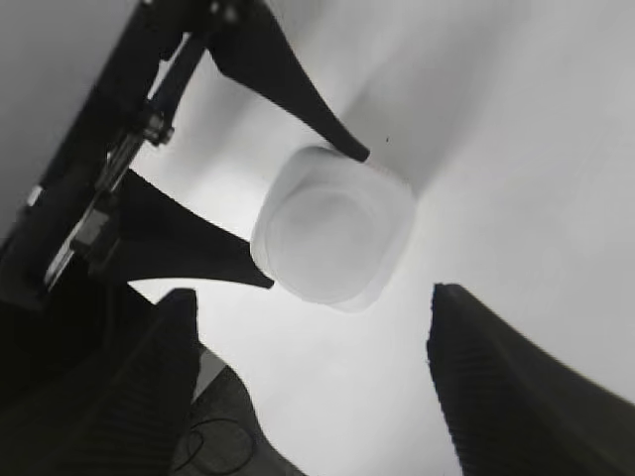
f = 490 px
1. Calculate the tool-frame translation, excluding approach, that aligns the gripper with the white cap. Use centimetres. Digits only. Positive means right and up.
0.7, 0.6
